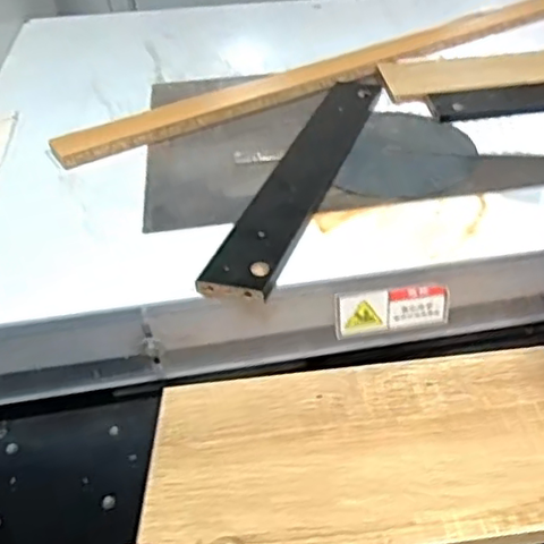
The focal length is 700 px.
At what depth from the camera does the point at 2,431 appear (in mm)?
640

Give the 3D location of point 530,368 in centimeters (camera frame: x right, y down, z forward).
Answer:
(22.8, 8.6, 58.7)

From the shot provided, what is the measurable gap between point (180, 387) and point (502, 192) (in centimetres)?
35.1

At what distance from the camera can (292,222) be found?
2.066ft

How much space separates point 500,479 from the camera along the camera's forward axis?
0.495 m

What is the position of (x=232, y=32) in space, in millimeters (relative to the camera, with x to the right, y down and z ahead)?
(-53, -351, 1044)

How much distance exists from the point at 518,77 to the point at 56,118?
558 millimetres

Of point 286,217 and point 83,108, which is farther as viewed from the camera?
point 83,108

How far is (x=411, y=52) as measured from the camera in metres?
0.916

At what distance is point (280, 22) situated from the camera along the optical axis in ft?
3.464

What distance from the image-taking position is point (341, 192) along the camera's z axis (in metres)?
0.677

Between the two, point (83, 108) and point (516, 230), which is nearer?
point (516, 230)

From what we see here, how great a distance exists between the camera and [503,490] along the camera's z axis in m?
0.488

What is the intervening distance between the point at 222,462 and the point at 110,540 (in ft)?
0.323

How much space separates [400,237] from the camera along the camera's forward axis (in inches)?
23.95

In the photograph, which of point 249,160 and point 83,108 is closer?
point 249,160

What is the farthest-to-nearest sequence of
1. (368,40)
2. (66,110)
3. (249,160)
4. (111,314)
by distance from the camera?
(368,40) → (66,110) → (249,160) → (111,314)

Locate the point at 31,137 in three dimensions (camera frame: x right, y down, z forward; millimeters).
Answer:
(-261, -148, 818)

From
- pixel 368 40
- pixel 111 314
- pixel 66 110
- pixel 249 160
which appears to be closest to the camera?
pixel 111 314

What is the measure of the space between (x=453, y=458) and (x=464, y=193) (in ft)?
0.869

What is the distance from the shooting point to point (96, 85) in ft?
2.986

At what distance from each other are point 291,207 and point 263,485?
252mm

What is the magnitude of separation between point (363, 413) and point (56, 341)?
0.256 meters
